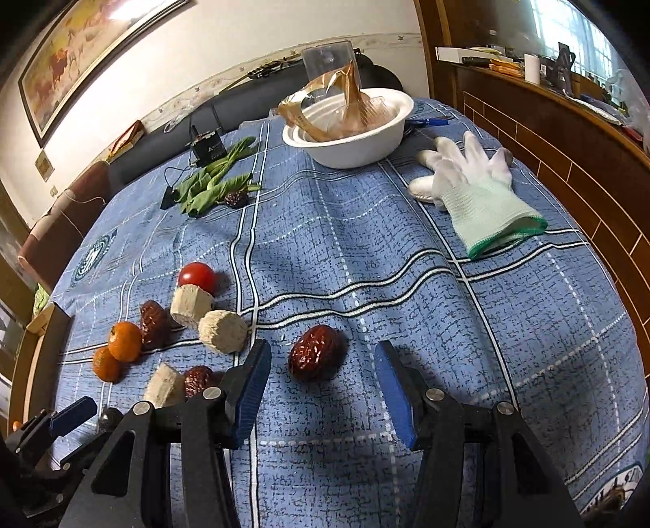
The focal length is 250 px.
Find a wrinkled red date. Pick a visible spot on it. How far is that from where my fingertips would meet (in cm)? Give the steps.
Where the fingertips would meet: at (323, 349), depth ≈ 12.9 cm
Wrinkled red date: at (315, 352), depth ≈ 12.0 cm
Forward = object depth - fingertip depth = 12.0 - 12.9 = -0.9 cm
Right of the fingertips ≈ -0.4 cm
Down from the fingertips ≈ -0.1 cm
Distance = sqrt(forward^2 + right^2 + down^2) = sqrt((-0.9)^2 + (-0.4)^2 + (-0.1)^2) = 1.0 cm
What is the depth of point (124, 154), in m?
1.081
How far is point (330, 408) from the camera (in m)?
0.114
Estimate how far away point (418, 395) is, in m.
0.075
